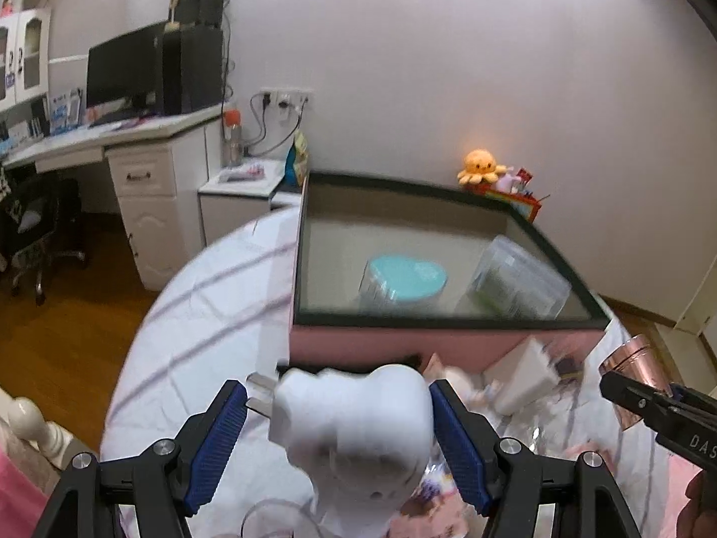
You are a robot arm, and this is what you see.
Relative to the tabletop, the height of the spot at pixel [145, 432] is 0 centimeters.
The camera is 17 centimeters above the tabletop.
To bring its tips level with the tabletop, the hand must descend 6 centimeters.
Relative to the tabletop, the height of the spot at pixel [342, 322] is 5 centimeters.
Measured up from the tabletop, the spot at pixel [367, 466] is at 8 centimeters.
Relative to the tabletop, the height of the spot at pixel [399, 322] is 5 centimeters.
